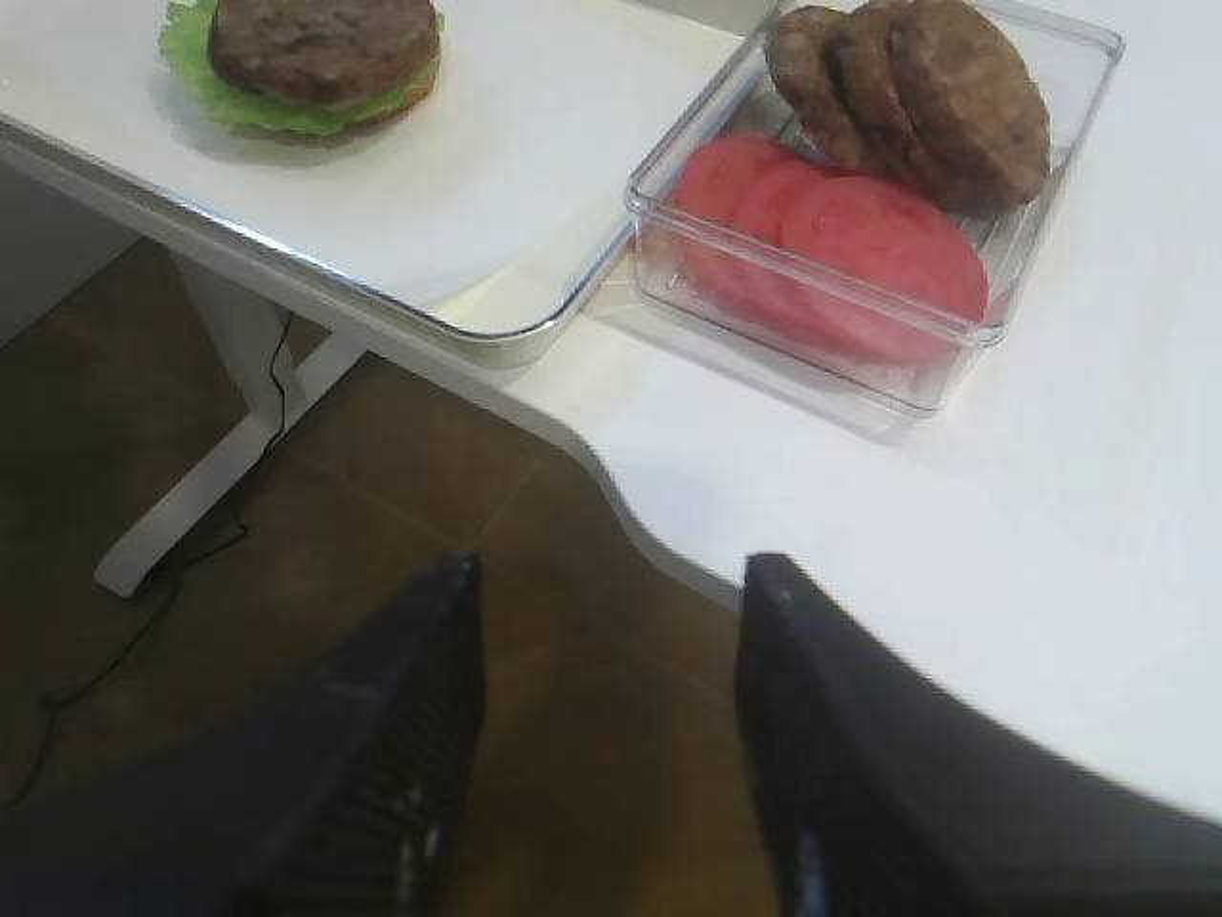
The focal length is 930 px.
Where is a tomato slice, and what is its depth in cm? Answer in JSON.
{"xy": [867, 228], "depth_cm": 33.7}
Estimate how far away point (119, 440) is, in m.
1.24
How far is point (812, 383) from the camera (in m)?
0.33
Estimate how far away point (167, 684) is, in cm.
104.6
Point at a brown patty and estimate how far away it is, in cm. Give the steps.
Position in the image: (302, 52)
Endpoints: (210, 54), (436, 54)
Size in the image = 436 − 210 = 226 px
Physical size ≈ 8.7 cm
Depth = focal length × physical size / size in the image = 930 × 8.7 / 226 = 35.8 cm
